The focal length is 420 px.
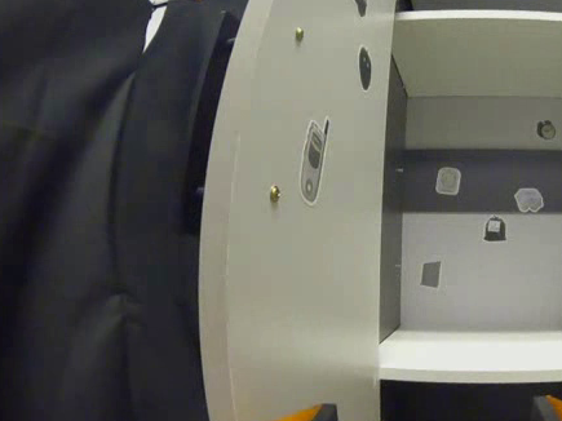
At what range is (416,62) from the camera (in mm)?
604

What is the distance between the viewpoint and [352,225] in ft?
1.08

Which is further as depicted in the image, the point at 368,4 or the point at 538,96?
the point at 538,96

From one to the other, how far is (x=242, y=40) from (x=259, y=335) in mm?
155

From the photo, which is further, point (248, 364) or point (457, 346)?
point (457, 346)

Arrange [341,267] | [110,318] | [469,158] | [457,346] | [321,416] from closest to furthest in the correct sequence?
[321,416] → [341,267] → [457,346] → [469,158] → [110,318]

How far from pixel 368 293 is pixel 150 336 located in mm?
808

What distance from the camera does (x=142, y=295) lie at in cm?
101.4

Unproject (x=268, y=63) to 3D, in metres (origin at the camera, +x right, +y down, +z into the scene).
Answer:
(-0.011, -0.079, 0.191)

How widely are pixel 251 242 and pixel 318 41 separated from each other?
156 mm

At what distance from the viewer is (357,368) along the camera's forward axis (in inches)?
13.04

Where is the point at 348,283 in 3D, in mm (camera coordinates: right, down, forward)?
(52, 66, 320)

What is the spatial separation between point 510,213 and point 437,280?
0.19 meters

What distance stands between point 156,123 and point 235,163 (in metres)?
1.02

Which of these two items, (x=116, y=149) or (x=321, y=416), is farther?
(x=116, y=149)

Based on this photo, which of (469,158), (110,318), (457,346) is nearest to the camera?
(457,346)

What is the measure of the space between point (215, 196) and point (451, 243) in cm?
59.0

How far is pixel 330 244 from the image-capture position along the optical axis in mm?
282

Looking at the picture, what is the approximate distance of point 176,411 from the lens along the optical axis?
0.97m

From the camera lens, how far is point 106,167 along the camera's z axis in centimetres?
101.3

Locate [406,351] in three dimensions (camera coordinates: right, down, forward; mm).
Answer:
(142, 196, 457)

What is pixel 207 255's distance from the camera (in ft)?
0.56

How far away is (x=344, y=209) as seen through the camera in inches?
12.35
